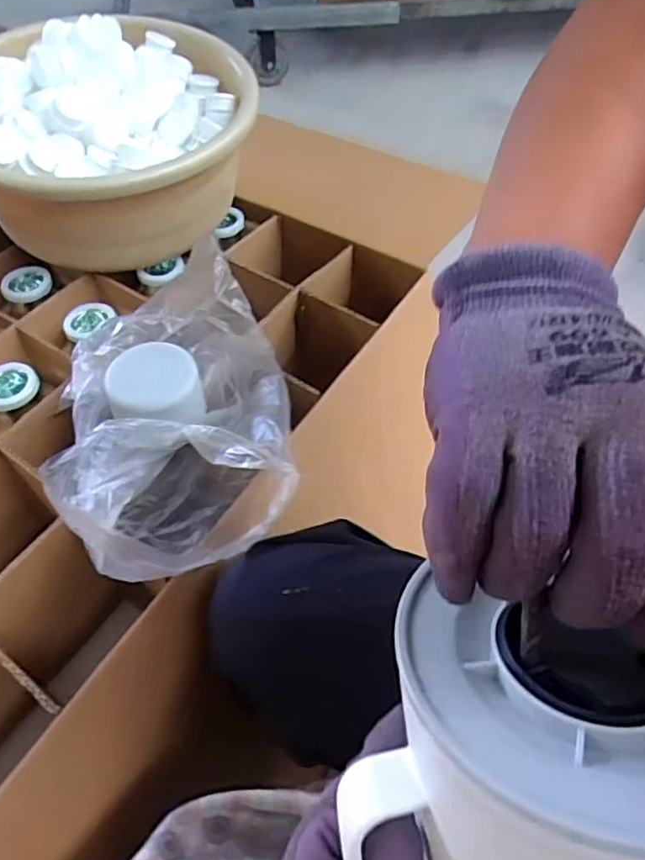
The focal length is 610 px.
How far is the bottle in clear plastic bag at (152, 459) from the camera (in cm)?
56.4
